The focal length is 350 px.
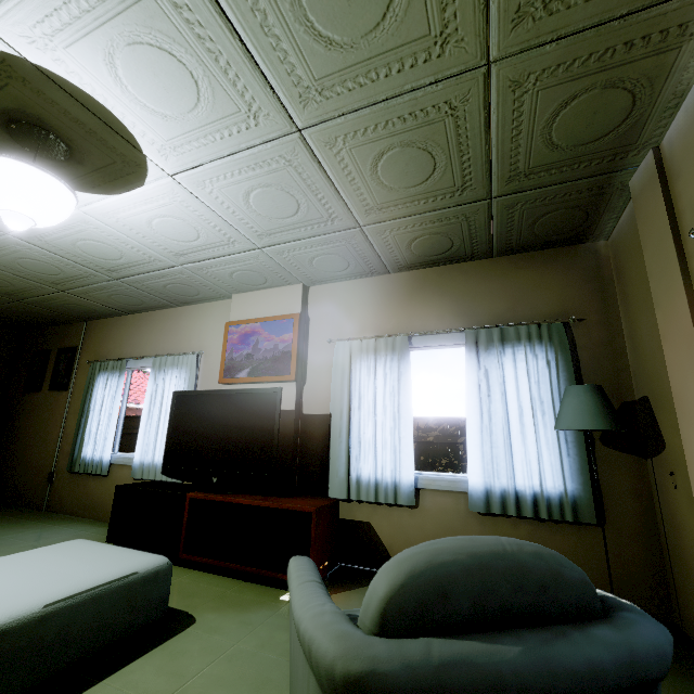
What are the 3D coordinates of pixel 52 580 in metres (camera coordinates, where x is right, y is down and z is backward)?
(-1.48, 1.18, -1.75)

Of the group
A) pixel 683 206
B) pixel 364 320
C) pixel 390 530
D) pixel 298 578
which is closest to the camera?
pixel 298 578

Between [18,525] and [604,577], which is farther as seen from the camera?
[18,525]

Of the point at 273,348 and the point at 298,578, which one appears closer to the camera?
the point at 298,578

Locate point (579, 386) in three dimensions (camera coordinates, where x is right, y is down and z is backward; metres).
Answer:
(1.60, 0.27, -2.39)

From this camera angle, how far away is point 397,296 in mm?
3584

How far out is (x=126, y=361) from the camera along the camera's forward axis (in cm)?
495

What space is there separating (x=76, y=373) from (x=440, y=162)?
5921 millimetres

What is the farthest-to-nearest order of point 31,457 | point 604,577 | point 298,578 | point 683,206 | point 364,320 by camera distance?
point 31,457 > point 364,320 > point 604,577 > point 683,206 > point 298,578

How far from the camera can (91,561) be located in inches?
79.6

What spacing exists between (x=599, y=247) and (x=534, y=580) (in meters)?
3.11

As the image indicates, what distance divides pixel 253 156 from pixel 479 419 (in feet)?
8.56

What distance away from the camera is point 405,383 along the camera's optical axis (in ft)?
10.8

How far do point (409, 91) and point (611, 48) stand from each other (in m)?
0.87

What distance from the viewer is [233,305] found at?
14.0 feet

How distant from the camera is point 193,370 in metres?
4.35

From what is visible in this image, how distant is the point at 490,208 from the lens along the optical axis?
2.60m

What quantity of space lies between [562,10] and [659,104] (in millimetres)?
830

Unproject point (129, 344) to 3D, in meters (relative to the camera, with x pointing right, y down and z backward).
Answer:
(-3.15, -0.04, -5.03)

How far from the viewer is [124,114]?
1898mm

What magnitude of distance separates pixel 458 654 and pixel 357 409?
9.06 ft

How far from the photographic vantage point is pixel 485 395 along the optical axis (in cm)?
299

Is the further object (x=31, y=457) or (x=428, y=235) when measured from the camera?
(x=31, y=457)
